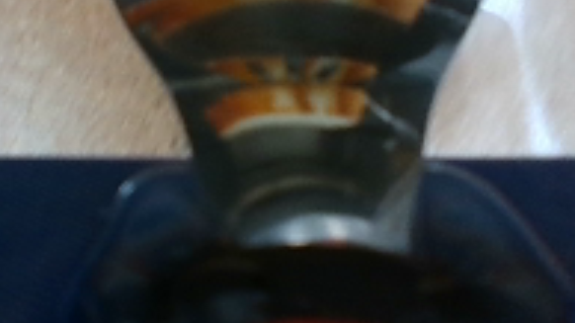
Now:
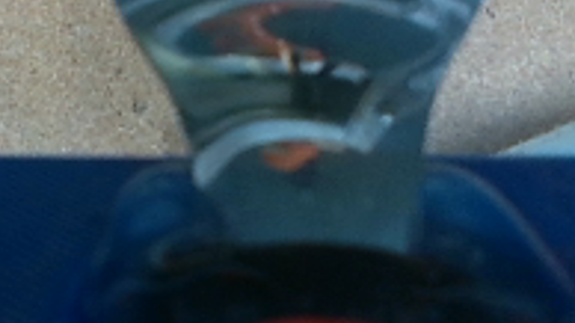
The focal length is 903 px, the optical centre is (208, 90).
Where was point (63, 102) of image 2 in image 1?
[90, 130]
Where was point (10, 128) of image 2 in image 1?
[25, 152]
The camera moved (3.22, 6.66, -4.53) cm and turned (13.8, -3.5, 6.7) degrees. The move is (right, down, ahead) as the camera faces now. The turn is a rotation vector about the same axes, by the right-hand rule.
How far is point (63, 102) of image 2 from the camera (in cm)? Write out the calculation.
Same point in image 1: (90, 130)
Lens distortion: small
Without the rotation = (90, 130) rotated by (-13.8, 3.5, -6.7) degrees = (161, 364)
Parallax in y = 364 - 102 = 262 px
Pixels from centre = 364 - 90 = 274 px
Depth = (focal length · move down - pixels from centre · move ahead) / parallax = (903 · 6.66 - 274 · (-4.53)) / 262 = (6013.98 - (-1241.22)) / 262 = 7255.2 / 262 = 27.7 cm
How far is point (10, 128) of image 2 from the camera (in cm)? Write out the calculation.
Same point in image 1: (25, 152)
Lens distortion: small
Without the rotation = (25, 152) rotated by (-13.8, 3.5, -6.7) degrees = (96, 395)
Parallax in y = 395 - 128 = 267 px
Pixels from centre = 395 - 90 = 305 px
Depth = (focal length · move down - pixels from centre · move ahead) / parallax = (903 · 6.66 - 305 · (-4.53)) / 267 = (6013.98 - (-1381.65)) / 267 = 7395.63 / 267 = 27.7 cm
